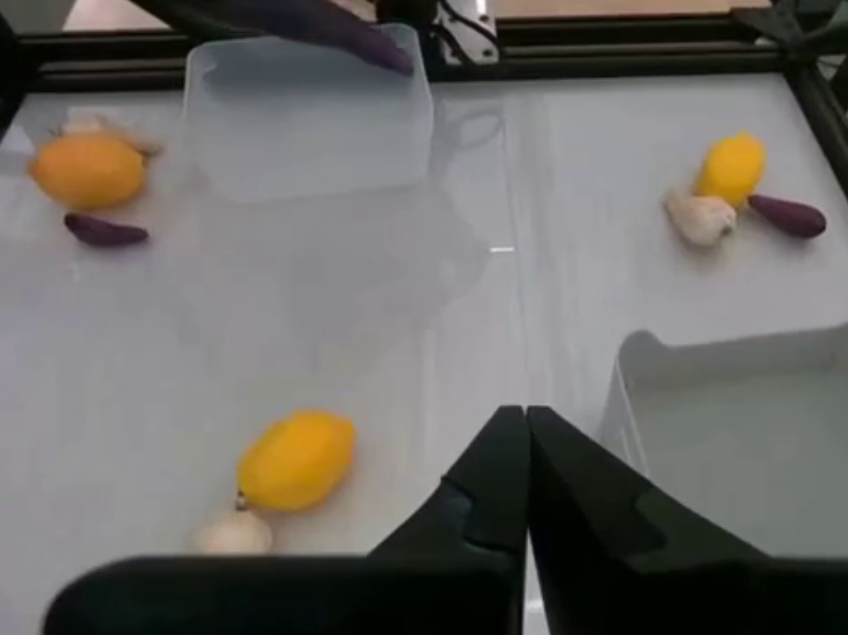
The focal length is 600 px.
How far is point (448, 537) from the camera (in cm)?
6.1
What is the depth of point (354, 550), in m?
0.344
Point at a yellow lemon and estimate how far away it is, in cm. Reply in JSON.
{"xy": [732, 171], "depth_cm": 45.7}
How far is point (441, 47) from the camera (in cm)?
54.5
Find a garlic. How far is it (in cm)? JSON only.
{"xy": [702, 217], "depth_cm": 43.9}
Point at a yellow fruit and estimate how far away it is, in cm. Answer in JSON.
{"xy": [295, 461], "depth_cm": 32.9}
